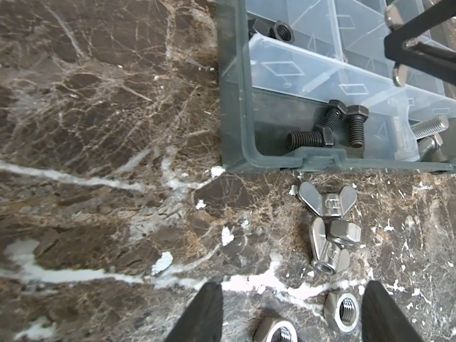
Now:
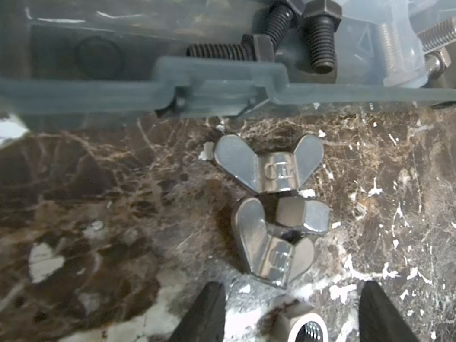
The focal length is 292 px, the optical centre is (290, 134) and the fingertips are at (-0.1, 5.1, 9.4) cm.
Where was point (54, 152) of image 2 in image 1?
[231, 183]
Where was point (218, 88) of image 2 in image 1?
[318, 160]
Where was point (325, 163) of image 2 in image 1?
[356, 204]
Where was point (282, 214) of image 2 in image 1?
[334, 229]
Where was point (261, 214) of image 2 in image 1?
[323, 227]
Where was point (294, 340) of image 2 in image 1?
[339, 306]
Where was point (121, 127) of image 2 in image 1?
[256, 174]
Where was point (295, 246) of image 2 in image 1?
[340, 250]
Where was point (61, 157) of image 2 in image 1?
[233, 186]
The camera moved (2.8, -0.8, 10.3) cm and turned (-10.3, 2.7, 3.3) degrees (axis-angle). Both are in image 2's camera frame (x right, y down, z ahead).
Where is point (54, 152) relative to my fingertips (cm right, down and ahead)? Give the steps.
Same point in image 1: (231, 183)
Lens distortion: small
Without the rotation = (231, 183) rotated by (10.3, -2.7, -3.3) degrees = (219, 134)
Shift in x = 219 - 54 = 165 px
Pixels from centre = 219 - 290 = -71 px
Depth = (focal length * move right - pixels from centre * move ahead) / shift = (292 * 2.8 - (-71) * 10.3) / 165 = (817.6 - (-731.3)) / 165 = 1548.9 / 165 = 9.4 cm
Right of the camera = (x - centre x) * depth / focal length = (54 - 290) * 9.4 / 292 = -7.6 cm
Down from the camera = (y - centre y) * depth / focal length = (152 - 134) * 9.4 / 292 = 0.6 cm
From the fingertips = (right, down, depth) - fingertips = (-7.6, 0.6, 9.4) - (-0.1, 5.1, 9.4) = (-7.5, -4.5, 0.0) cm
Would the fingertips close on that exact spot? no
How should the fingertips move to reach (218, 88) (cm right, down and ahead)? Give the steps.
Same point in image 1: (318, 160)
Lens distortion: small
Without the rotation = (318, 160) rotated by (10.3, -2.7, -3.3) degrees = (304, 106)
Shift in x = 304 - 218 = 86 px
Pixels from centre = 304 - 290 = 14 px
Depth = (focal length * move right - pixels from centre * move ahead) / shift = (292 * 2.8 - 14 * 10.3) / 86 = (817.6 - 144.2) / 86 = 673.4 / 86 = 7.8 cm
Right of the camera = (x - centre x) * depth / focal length = (218 - 290) * 7.8 / 292 = -1.9 cm
Down from the camera = (y - centre y) * depth / focal length = (88 - 134) * 7.8 / 292 = -1.2 cm
From the fingertips = (right, down, depth) - fingertips = (-1.9, -1.2, 7.8) - (-0.1, 5.1, 9.4) = (-1.8, -6.3, -1.6) cm
Would the fingertips close on that exact spot? no
